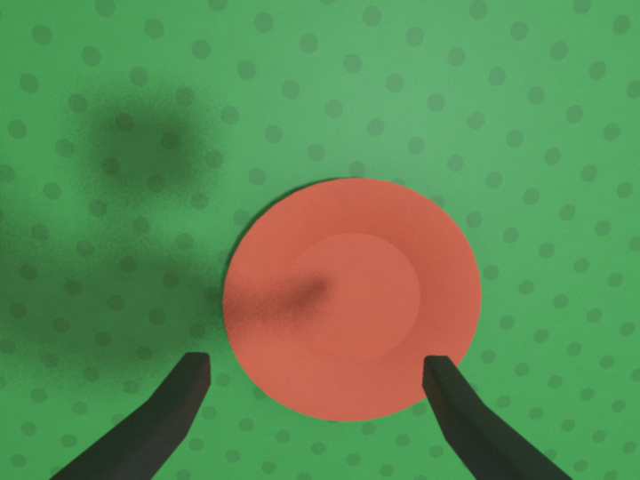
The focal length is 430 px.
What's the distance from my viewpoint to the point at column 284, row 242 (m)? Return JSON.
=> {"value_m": 0.244}
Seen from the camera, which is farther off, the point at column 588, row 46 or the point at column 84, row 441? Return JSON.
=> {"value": "point at column 84, row 441"}
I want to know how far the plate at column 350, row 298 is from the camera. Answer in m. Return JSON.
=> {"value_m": 0.261}
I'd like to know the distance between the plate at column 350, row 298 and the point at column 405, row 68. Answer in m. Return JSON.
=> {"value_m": 0.133}
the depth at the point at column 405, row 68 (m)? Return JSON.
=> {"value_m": 0.236}
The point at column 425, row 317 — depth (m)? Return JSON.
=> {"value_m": 0.264}
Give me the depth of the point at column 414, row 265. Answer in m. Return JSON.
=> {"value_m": 0.257}
